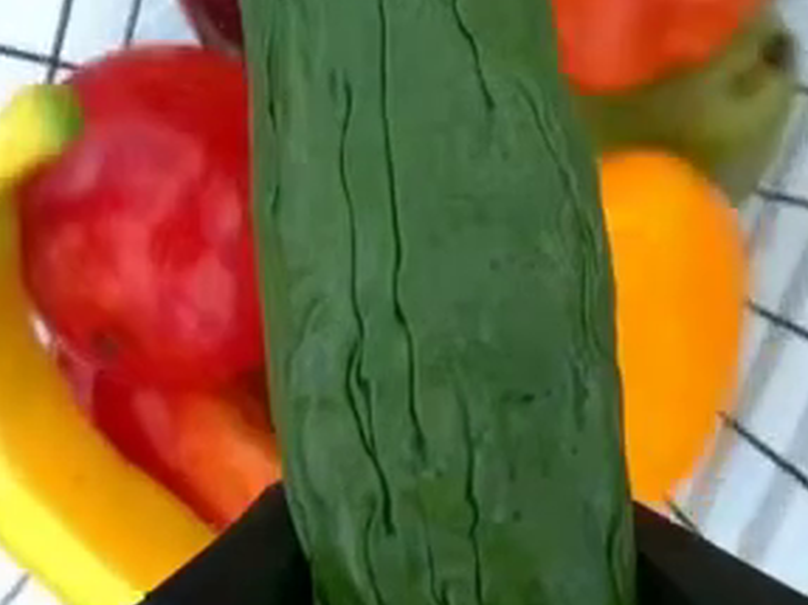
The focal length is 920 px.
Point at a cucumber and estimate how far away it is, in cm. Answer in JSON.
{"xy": [434, 330], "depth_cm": 8.0}
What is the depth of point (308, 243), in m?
0.084
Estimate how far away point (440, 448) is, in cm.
7.8
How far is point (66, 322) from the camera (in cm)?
19.9
